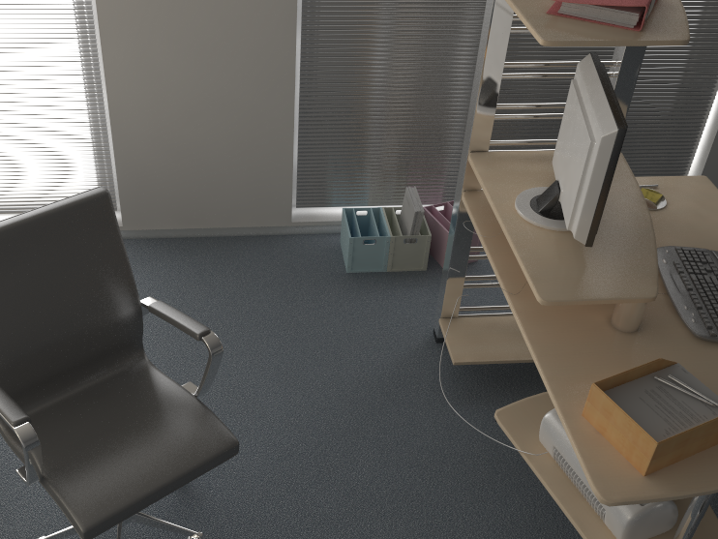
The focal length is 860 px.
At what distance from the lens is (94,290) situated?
7.87 ft

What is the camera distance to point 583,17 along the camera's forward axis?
2.46 meters

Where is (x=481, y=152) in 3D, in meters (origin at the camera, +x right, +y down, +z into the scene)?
(0.42, -0.41, 3.04)

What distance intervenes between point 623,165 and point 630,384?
40.6 inches

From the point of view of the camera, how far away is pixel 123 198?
391 centimetres

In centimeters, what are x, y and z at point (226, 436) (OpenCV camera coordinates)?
(-37, 46, 234)

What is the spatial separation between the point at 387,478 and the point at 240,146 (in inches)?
65.9

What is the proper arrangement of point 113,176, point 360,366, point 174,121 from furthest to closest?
point 113,176
point 174,121
point 360,366

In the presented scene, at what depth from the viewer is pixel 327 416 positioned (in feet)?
10.4

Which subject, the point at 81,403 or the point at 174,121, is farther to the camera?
the point at 174,121

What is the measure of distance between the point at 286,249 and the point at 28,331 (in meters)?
1.84

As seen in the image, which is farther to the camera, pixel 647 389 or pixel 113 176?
pixel 113 176

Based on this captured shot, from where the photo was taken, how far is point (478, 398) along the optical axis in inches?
131

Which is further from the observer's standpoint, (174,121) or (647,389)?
(174,121)

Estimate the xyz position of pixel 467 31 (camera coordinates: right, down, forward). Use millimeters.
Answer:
(465, -1021, 3760)

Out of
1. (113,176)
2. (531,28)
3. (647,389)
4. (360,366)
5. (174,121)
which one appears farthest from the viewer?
(113,176)

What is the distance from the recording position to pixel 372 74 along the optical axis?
3815 millimetres

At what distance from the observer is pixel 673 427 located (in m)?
2.13

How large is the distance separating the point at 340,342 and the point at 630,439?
5.25 feet

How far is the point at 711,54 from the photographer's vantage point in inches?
158

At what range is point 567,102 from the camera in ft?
8.99

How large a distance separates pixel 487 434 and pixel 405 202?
1.23 metres

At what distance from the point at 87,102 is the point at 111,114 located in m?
0.14
